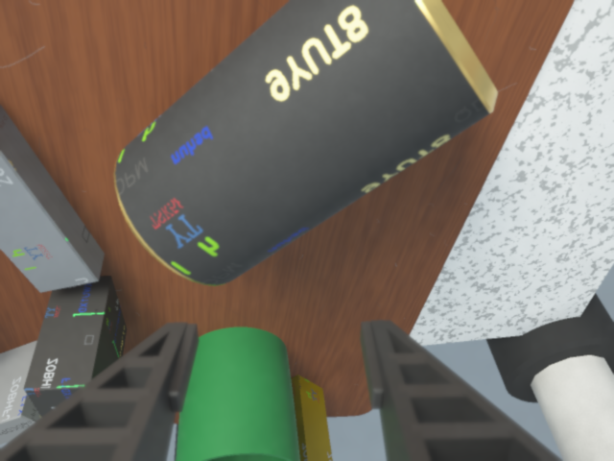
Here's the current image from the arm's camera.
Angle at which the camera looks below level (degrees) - 44°
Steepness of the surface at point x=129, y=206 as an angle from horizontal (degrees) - 54°
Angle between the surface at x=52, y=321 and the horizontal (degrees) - 90°
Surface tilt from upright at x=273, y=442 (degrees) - 0°
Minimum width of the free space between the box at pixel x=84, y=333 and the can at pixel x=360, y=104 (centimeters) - 8.2 centimetres
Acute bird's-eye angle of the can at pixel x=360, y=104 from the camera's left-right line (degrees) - 39°
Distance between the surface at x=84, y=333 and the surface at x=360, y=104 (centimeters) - 18.3 centimetres
